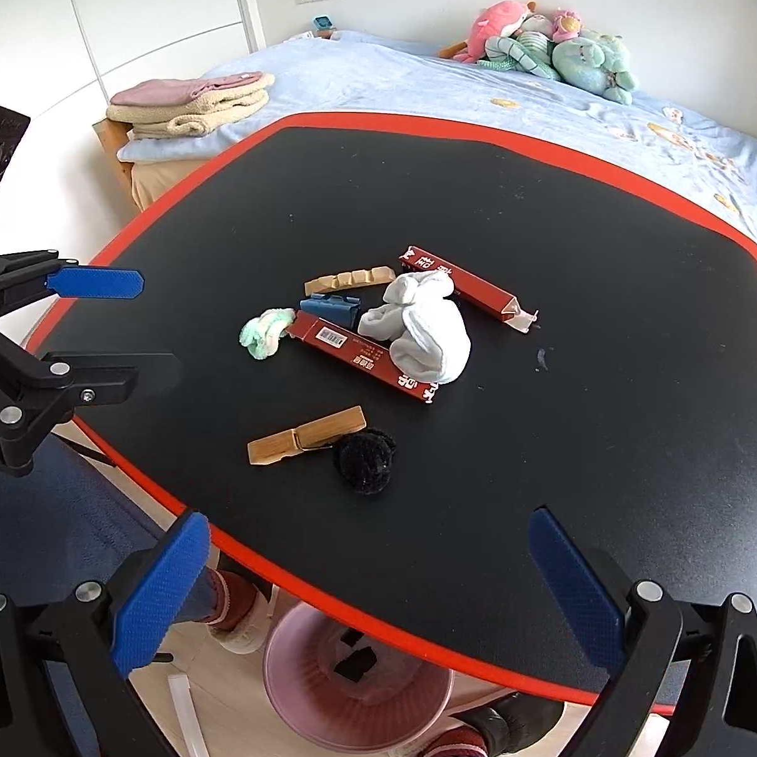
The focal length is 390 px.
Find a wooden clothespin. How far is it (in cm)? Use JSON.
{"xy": [326, 431], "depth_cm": 18.3}
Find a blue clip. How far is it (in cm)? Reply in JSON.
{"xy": [340, 309], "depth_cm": 21.6}
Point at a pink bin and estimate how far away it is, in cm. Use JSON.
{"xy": [402, 693], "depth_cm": 44.0}
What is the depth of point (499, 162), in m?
0.326
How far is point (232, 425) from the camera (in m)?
0.200
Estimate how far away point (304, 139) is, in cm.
39.5
